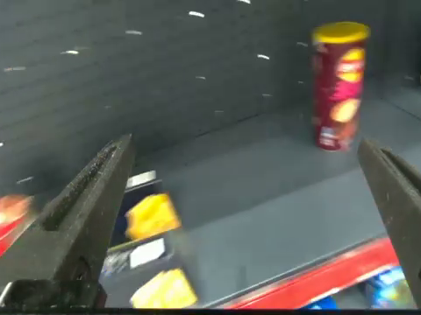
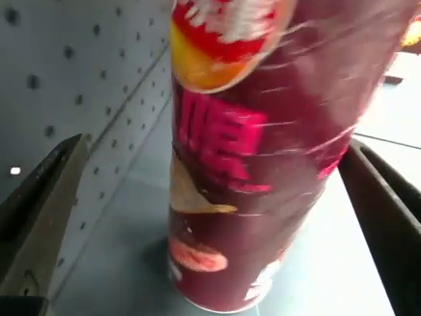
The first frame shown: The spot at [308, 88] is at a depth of 57 centimetres.
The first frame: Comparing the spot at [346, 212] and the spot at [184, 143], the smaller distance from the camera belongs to the spot at [346, 212].
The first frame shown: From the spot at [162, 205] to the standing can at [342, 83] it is 34 centimetres.
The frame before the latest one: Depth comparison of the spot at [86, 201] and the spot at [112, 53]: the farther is the spot at [112, 53].
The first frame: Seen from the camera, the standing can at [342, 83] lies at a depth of 44 centimetres.
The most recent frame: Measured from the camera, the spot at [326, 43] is 7 centimetres away.
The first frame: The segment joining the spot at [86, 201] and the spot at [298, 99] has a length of 55 centimetres.
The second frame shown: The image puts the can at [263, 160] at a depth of 10 centimetres.
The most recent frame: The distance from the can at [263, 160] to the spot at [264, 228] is 3 centimetres.
